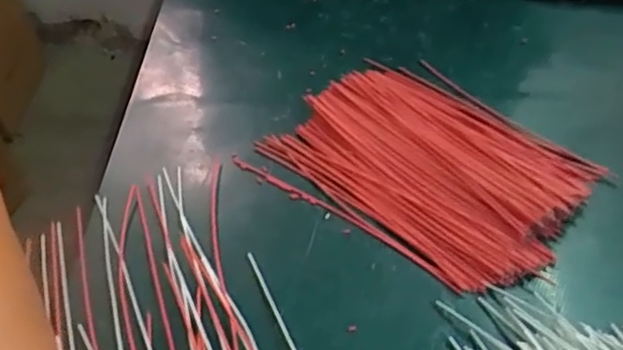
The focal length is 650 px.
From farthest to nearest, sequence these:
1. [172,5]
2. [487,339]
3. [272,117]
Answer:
[172,5] > [272,117] > [487,339]

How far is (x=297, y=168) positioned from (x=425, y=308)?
0.108 metres

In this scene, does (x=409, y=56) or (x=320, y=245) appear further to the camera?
(x=409, y=56)

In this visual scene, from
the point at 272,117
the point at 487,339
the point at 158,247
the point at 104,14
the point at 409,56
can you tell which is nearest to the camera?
the point at 487,339

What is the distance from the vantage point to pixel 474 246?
31.1cm

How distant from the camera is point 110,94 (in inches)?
64.89

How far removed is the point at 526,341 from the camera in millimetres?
274

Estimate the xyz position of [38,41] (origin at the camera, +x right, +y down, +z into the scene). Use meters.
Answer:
(-0.671, -0.329, 1.596)

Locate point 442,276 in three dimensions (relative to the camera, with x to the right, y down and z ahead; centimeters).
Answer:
(6.2, 4.8, 30.8)

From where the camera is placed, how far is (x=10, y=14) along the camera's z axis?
1.485 meters

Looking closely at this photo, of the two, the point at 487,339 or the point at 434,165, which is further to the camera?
the point at 434,165

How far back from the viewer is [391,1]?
1.545ft

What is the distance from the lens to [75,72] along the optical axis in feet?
5.359

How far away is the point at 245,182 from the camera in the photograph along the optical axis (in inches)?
13.97

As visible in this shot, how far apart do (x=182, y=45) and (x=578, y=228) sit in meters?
0.277

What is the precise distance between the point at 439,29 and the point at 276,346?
262mm

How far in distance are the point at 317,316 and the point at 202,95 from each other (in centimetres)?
17.9

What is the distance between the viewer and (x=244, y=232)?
328 mm

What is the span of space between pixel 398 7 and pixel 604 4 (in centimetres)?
14.3

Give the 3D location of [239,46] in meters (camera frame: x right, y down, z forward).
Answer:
(-0.049, -0.088, 0.446)

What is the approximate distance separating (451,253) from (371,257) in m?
0.038

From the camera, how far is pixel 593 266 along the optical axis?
0.316 meters
